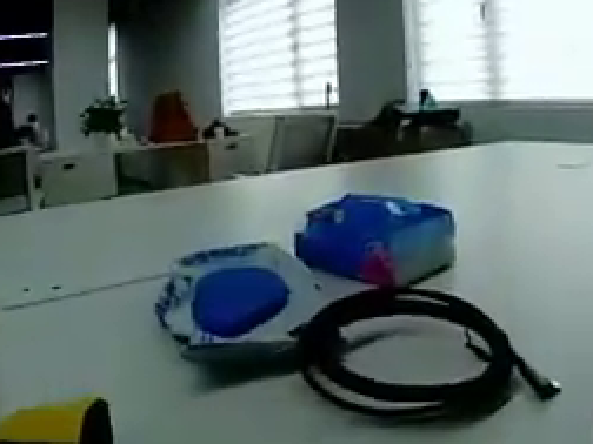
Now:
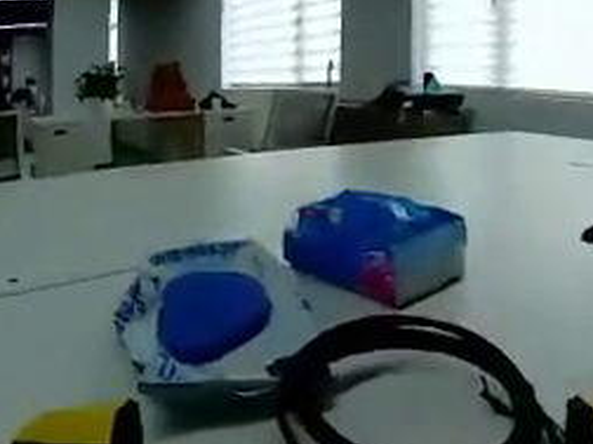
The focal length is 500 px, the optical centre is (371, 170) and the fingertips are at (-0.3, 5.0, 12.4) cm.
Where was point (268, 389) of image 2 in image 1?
[291, 346]
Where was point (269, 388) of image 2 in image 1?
[291, 346]
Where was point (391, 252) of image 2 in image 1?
[388, 242]
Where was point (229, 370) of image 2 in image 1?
[258, 336]
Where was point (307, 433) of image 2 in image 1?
[326, 377]
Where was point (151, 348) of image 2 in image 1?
[190, 327]
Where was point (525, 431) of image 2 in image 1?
[500, 366]
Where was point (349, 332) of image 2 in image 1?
[354, 302]
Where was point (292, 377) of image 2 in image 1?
[309, 338]
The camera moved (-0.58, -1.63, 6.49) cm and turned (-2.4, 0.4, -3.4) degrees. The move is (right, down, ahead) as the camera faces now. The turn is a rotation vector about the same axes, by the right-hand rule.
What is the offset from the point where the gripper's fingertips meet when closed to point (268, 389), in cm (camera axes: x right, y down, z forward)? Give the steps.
Match in image 1: (291, 346)
Lens distortion: too large to triangulate
Estimated depth: about 24.2 cm
Right of the camera: about -5.4 cm
Down from the camera: about 11.5 cm
From the fingertips = (right, down, depth) - fingertips = (-5.4, 11.5, 24.2) - (-0.3, 5.0, 12.4) = (-5.1, 6.5, 11.8) cm
Between the fingers? no
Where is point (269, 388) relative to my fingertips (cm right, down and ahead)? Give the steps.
Match in image 1: (291, 346)
Lens distortion: too large to triangulate
Estimated depth: about 24.1 cm
Right of the camera: about -5.3 cm
Down from the camera: about 11.5 cm
From the fingertips = (right, down, depth) - fingertips = (-5.3, 11.5, 24.1) - (-0.3, 5.0, 12.4) = (-5.0, 6.5, 11.7) cm
Between the fingers? no
